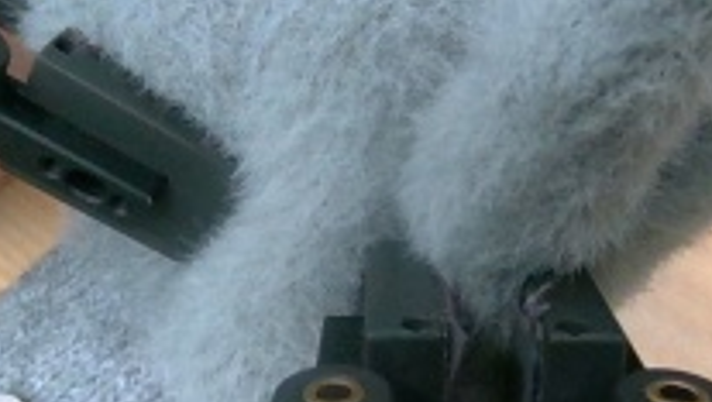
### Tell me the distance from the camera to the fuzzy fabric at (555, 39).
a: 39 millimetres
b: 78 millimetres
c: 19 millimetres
b

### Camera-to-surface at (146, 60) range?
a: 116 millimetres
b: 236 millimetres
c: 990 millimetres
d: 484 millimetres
a

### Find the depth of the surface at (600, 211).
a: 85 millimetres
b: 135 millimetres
a

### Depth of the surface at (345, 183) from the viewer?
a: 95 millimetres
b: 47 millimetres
a

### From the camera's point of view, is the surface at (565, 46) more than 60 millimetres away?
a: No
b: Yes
b

